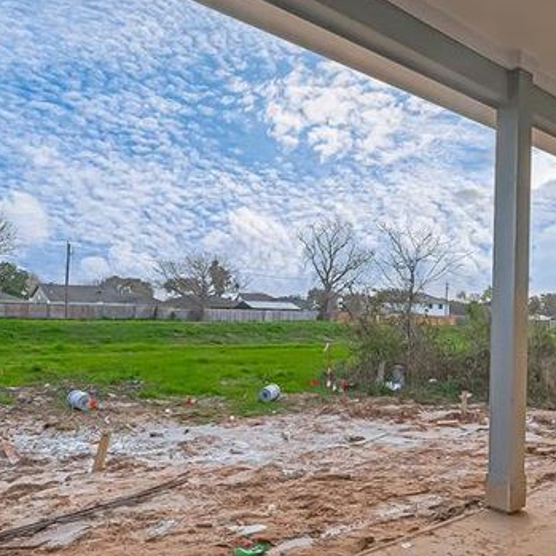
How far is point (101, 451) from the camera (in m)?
4.516
